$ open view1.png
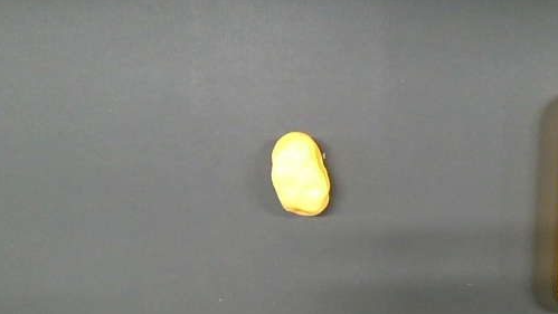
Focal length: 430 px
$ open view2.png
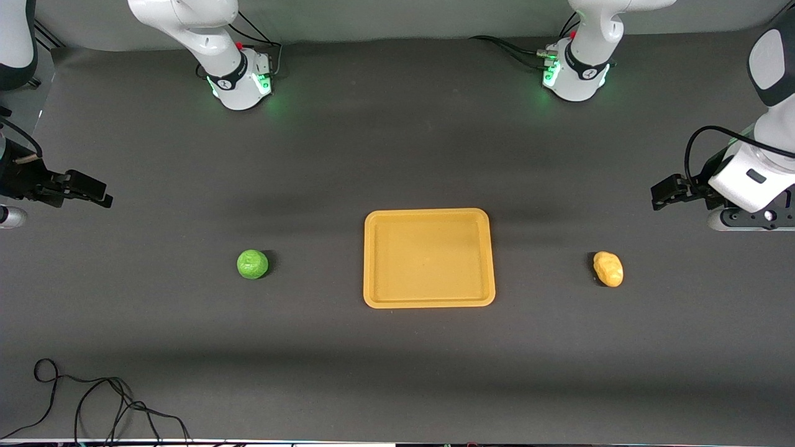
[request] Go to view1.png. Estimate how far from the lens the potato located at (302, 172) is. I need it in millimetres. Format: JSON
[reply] {"answer_mm": 471}
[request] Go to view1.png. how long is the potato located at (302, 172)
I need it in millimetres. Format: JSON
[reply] {"answer_mm": 92}
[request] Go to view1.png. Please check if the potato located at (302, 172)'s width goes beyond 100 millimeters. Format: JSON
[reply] {"answer": false}
